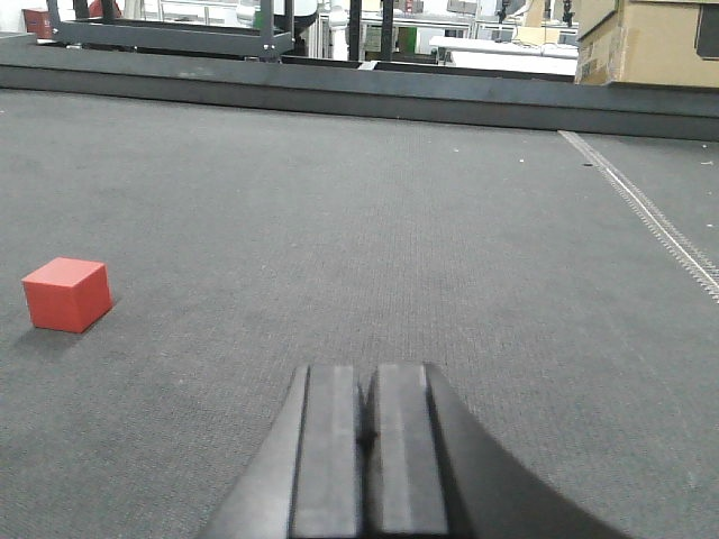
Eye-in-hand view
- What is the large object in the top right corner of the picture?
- It looks like a brown cardboard box.
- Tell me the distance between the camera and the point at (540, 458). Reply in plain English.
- About 11.2 inches.
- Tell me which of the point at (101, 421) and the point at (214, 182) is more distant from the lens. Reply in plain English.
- That's the point at (214, 182).
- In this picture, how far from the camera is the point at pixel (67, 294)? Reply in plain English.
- I'd estimate 13.8 inches.
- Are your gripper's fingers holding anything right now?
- No, nothing is held between the fingers.
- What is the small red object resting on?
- It is resting on a flat dark grey surface that looks like a conveyor belt.
